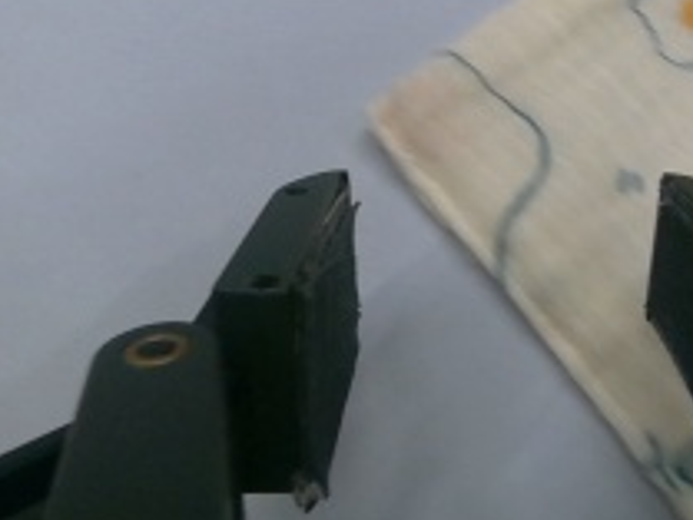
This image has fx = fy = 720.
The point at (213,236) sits 135 millimetres from the camera.
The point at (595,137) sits 134 millimetres from the camera.
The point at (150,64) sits 154 millimetres from the camera.
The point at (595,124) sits 136 millimetres from the camera.
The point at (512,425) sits 114 millimetres from the camera.
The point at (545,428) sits 113 millimetres from the camera.
